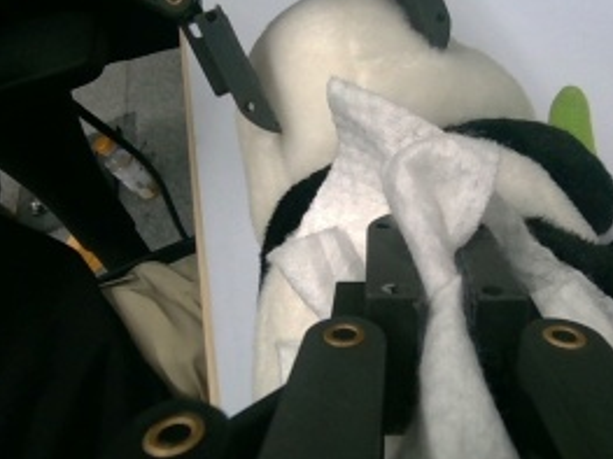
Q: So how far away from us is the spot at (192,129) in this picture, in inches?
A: approximately 14.6 in
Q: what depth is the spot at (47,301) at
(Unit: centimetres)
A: approximately 37.7 cm
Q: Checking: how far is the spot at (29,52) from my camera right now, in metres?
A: approximately 0.413 m
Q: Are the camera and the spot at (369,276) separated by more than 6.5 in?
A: no
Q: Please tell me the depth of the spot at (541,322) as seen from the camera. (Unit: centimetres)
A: approximately 6.9 cm
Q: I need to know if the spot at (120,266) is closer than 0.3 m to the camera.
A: no
